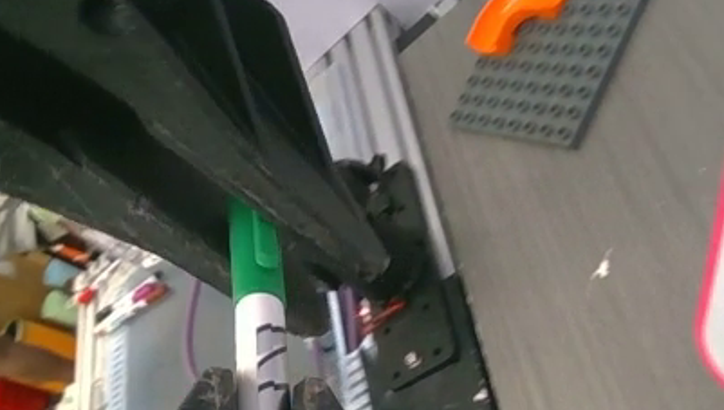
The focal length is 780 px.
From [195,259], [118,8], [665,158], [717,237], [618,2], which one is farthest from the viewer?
[618,2]

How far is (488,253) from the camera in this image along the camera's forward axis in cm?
59.6

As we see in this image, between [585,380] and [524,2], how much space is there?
0.989 feet

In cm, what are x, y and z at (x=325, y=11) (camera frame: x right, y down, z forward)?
(-4.0, -19.6, 82.8)

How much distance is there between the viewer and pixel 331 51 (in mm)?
862

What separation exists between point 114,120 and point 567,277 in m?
0.420

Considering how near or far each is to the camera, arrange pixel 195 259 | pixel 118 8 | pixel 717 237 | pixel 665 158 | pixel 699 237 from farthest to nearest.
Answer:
1. pixel 665 158
2. pixel 699 237
3. pixel 717 237
4. pixel 195 259
5. pixel 118 8

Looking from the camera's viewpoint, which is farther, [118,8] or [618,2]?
[618,2]

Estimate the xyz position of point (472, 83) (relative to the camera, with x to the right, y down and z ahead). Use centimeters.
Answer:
(8.8, -9.7, 66.8)

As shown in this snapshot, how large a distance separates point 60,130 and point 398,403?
46.8 centimetres

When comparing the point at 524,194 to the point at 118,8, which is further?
the point at 524,194

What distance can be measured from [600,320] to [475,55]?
281mm

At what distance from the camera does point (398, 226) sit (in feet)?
2.156

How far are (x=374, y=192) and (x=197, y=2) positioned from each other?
522mm

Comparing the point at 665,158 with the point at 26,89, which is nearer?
the point at 26,89

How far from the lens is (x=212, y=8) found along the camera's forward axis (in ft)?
0.583

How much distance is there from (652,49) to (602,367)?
0.738 ft

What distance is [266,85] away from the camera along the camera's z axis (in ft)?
0.636

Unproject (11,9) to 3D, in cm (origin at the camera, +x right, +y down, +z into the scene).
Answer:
(-6.6, -3.7, 14.5)

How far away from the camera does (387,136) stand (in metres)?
0.732

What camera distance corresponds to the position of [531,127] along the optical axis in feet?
1.987

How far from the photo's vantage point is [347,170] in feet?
2.301

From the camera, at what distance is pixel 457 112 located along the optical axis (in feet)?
2.180
